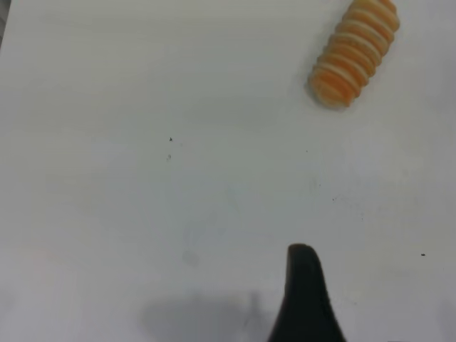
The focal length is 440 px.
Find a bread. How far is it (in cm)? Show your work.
Position in the image: (361, 39)
Edge pixels: (330, 37), (378, 64)
Size in the image = √((378 − 330)² + (64 − 37)²) = 55 px
Physical size ≈ 6.2 cm
Depth = focal length × physical size / size in the image = 440 × 6.2 / 55 = 49.6 cm
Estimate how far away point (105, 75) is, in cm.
51.5
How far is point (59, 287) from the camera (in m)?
0.451
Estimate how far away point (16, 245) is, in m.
0.463
